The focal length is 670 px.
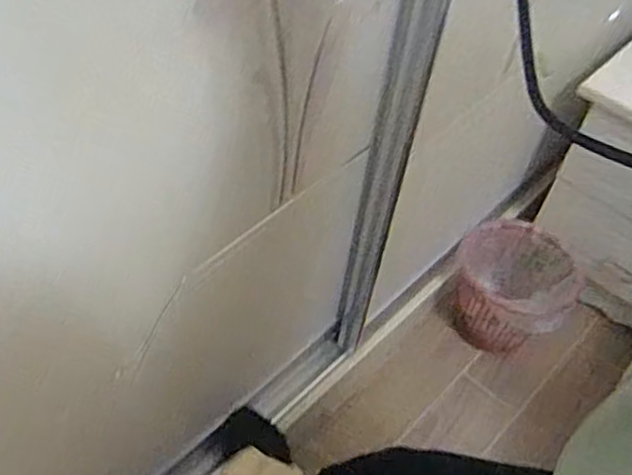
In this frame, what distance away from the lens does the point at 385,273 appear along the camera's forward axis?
4.240ft

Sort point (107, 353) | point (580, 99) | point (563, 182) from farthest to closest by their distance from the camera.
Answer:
point (563, 182) → point (580, 99) → point (107, 353)

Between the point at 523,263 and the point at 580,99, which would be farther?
the point at 523,263

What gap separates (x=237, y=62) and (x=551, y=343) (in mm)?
1030

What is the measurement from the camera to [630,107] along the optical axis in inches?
45.86

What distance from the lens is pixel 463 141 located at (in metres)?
1.218

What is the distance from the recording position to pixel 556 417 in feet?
4.147

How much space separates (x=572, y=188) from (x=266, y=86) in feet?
2.786

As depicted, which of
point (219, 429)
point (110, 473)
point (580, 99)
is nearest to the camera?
point (110, 473)

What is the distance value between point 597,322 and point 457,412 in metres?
0.393

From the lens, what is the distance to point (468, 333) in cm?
141.6

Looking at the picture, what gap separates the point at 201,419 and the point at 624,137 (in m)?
0.847

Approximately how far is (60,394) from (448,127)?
30.16 inches

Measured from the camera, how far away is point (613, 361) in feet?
4.470

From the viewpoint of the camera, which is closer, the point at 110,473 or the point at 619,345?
the point at 110,473

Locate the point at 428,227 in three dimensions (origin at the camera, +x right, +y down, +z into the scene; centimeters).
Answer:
(20.8, -1.7, 128.5)

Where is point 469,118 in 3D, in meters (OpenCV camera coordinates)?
(0.260, -0.201, 1.190)

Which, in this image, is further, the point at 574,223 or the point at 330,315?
the point at 574,223

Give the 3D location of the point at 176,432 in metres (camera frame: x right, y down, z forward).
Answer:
(-0.212, 0.296, 0.995)

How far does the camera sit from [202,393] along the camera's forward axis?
1.017 m

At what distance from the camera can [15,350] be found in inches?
26.90

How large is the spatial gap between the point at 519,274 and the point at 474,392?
10.17 inches

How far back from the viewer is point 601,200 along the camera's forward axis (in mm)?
1298
